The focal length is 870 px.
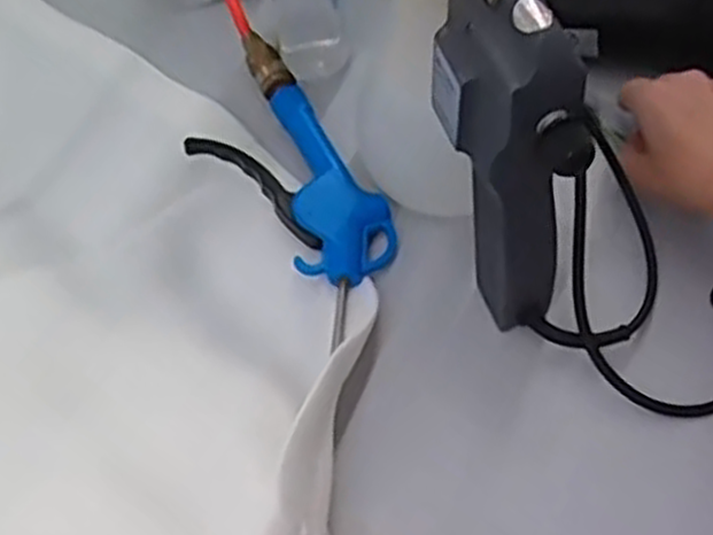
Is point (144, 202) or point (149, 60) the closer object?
point (144, 202)

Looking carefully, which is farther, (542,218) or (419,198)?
(419,198)

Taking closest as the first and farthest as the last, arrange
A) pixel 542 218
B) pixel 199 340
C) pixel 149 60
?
pixel 542 218
pixel 199 340
pixel 149 60

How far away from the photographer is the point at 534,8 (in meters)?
0.37

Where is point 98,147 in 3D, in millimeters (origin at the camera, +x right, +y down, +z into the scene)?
(-164, -76, 589)

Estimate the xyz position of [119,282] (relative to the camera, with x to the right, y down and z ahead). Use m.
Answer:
(-0.136, 0.010, 0.525)

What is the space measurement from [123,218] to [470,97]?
25.4cm

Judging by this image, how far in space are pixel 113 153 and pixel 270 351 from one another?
18.3cm

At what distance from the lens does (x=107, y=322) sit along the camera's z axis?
0.51 m

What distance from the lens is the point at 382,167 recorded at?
0.54m

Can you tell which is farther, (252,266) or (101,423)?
(252,266)

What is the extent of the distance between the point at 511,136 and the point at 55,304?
28.0cm

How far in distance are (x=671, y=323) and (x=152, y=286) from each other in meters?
0.31

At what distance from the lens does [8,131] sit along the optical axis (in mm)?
594

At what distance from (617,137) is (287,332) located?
0.26 m

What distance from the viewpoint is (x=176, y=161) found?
57.2 cm

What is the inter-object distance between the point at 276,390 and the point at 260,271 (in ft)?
0.26

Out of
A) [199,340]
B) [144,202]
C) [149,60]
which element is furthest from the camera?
[149,60]

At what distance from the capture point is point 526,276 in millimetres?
470

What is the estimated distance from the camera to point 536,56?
0.36m

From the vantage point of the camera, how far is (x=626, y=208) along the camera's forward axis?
49.7cm

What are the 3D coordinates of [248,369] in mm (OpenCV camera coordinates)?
(-59, 56, 483)

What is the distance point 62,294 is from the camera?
0.52 m
